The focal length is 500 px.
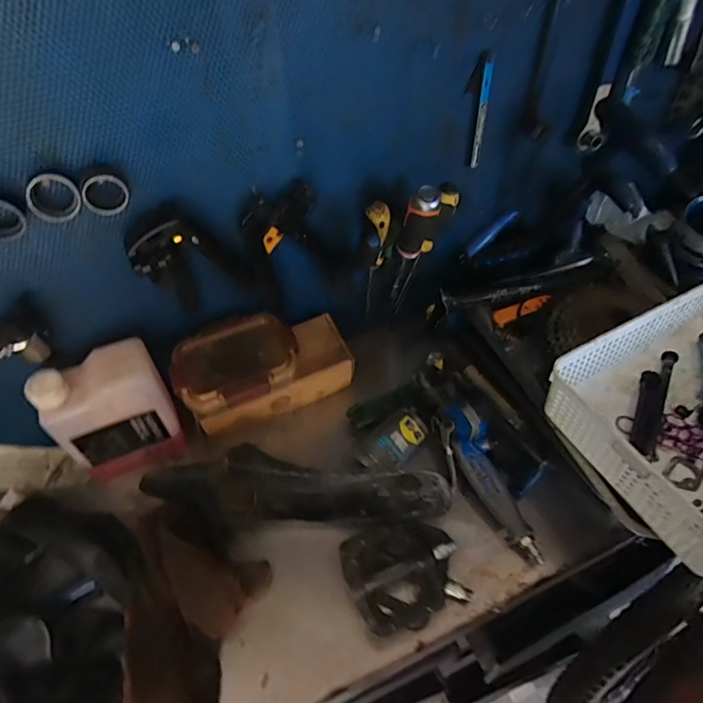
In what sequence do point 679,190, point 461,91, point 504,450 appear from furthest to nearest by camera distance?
point 679,190
point 504,450
point 461,91

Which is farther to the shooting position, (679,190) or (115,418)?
(679,190)

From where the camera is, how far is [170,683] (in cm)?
46.8

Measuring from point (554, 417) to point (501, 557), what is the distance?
174mm

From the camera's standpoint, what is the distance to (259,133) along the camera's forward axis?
48.5 cm

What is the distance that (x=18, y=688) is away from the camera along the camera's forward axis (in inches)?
17.87

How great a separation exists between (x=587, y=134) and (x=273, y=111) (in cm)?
42.0

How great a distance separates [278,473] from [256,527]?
0.067m

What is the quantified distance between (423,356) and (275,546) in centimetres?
34.8

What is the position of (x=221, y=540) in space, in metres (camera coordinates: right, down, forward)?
(-0.152, 0.220, 0.580)

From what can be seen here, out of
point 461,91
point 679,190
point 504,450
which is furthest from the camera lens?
point 679,190

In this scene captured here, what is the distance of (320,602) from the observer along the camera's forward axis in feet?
1.832

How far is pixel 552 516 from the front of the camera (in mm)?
615

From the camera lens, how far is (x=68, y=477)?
63.8cm

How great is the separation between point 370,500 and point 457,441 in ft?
0.436

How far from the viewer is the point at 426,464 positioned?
0.638 meters

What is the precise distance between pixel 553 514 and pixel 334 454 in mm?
289

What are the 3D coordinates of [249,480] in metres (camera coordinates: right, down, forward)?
(-0.126, 0.160, 0.615)

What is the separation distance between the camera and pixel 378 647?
52.0cm

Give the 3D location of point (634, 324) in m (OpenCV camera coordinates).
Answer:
(0.325, -0.031, 0.571)

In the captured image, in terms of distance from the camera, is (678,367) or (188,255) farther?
(678,367)

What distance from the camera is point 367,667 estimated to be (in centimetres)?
50.6

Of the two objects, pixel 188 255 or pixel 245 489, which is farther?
pixel 245 489
